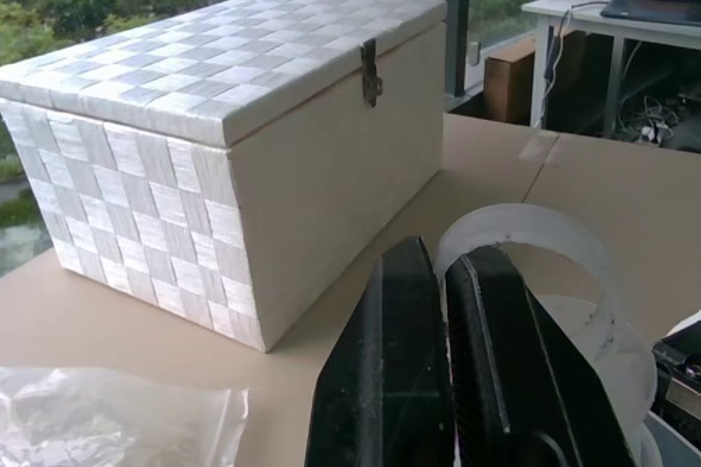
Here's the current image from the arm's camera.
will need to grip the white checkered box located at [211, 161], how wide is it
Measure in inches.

approx. 13.8 in

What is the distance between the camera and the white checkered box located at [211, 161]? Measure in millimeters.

approx. 303 mm

